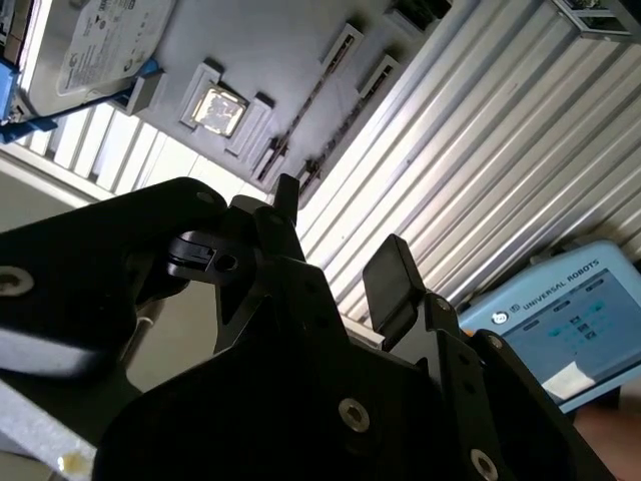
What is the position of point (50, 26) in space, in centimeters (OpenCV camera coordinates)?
(-12.1, -9.6, 17.7)

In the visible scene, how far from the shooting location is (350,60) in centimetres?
31.0

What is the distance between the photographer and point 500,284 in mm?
428

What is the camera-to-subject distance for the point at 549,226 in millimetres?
392

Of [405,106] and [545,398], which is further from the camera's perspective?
[405,106]

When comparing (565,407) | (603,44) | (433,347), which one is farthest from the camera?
(565,407)

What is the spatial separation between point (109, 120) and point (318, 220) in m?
0.207

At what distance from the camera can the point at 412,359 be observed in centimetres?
10.3

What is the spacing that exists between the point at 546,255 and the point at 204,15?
0.372 meters

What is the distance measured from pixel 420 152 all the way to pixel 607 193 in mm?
189

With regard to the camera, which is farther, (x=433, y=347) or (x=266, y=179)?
(x=266, y=179)

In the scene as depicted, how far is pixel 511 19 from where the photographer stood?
299mm

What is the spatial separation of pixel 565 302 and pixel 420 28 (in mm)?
304

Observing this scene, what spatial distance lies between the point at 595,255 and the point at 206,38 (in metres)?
0.389

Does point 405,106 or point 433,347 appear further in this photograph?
point 405,106

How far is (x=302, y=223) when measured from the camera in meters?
0.393

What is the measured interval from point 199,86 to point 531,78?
0.880ft

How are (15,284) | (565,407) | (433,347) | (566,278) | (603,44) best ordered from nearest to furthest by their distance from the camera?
1. (15,284)
2. (433,347)
3. (603,44)
4. (566,278)
5. (565,407)

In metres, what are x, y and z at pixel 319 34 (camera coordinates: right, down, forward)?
(0.000, -0.157, 0.301)

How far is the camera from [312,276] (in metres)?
0.093

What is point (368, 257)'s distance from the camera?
1.353 feet

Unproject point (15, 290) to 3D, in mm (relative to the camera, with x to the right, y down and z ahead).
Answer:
(-47, 8, 60)

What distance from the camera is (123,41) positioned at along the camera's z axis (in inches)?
9.69
